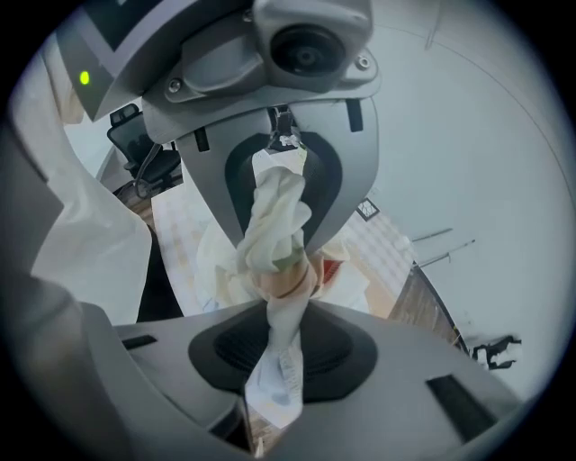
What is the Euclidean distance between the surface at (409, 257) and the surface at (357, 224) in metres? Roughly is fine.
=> 0.34 meters
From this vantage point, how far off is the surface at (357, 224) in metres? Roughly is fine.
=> 0.57 meters
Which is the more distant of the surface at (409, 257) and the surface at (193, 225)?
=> the surface at (409, 257)
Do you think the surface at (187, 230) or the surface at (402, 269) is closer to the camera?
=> the surface at (187, 230)
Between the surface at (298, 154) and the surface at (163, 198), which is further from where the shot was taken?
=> the surface at (298, 154)
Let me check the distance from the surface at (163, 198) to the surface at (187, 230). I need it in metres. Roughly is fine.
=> 0.23 meters
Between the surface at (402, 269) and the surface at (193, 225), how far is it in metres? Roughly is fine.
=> 0.88 meters
